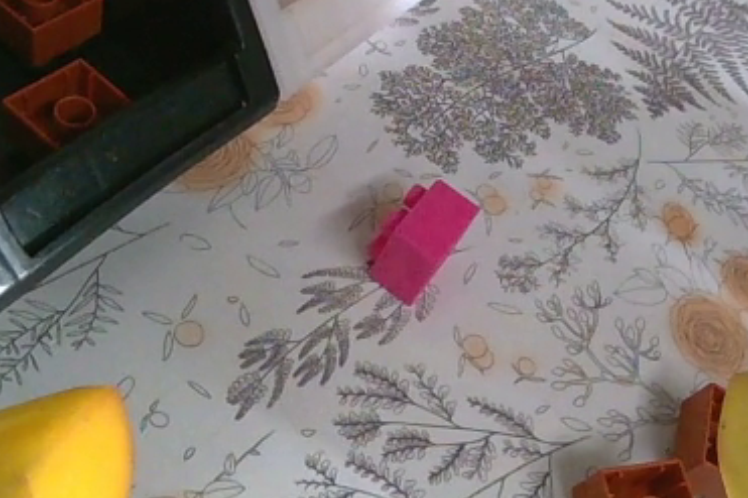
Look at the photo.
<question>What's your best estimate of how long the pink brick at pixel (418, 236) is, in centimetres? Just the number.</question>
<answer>4.2</answer>
